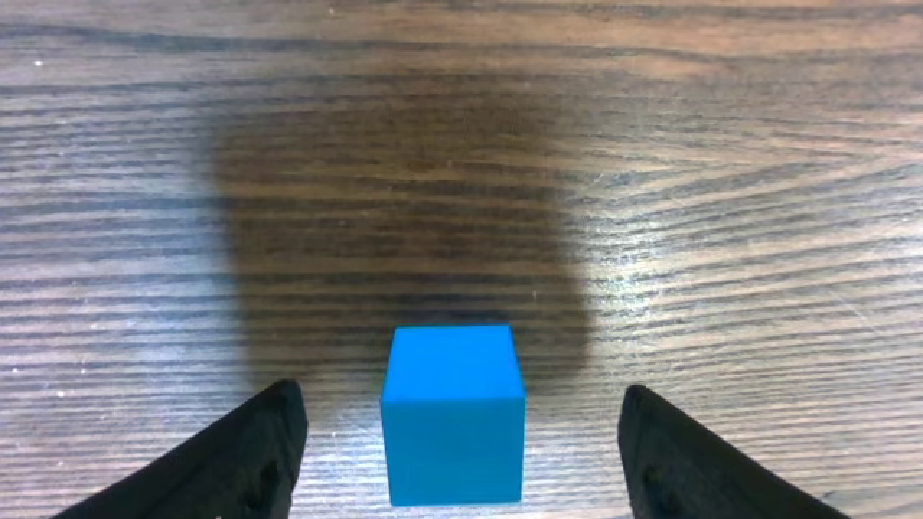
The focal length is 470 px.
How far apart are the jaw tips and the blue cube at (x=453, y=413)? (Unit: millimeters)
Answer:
approx. 16mm
